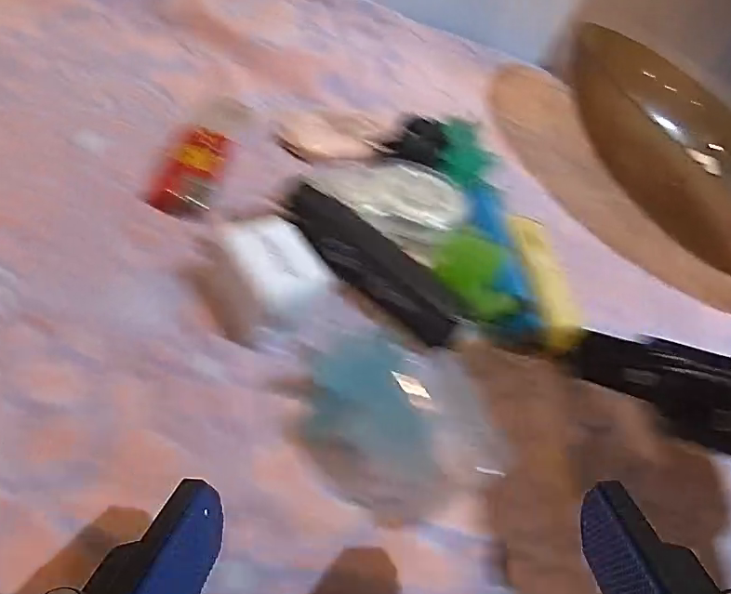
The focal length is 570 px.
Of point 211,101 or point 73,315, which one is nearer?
point 73,315

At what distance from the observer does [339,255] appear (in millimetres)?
205

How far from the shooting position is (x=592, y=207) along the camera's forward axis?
328 mm

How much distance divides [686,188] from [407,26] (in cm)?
21.5

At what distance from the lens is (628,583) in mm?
81

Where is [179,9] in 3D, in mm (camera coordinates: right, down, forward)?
(-109, -168, 290)

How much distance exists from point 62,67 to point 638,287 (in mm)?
323

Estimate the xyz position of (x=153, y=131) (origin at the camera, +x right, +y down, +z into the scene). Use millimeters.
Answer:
(-92, -73, 230)

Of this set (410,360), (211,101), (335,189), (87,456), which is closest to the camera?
(87,456)

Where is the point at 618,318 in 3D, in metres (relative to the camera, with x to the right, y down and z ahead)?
(0.125, 0.009, 0.264)

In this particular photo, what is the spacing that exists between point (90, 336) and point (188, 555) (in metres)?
0.09

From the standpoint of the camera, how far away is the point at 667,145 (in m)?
0.27

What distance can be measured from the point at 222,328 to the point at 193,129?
96 millimetres

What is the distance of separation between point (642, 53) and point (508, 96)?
153 millimetres

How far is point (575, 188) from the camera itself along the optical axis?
33.6 centimetres

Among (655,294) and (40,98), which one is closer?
(40,98)

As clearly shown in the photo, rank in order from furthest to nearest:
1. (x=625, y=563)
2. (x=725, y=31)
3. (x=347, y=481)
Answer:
(x=725, y=31) → (x=347, y=481) → (x=625, y=563)

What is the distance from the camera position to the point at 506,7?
45.8cm

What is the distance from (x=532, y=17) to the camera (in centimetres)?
46.7

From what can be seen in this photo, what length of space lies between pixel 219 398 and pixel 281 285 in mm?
38

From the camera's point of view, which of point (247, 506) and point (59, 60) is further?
point (59, 60)

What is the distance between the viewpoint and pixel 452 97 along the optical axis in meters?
0.35

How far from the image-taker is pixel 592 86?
1.027 ft
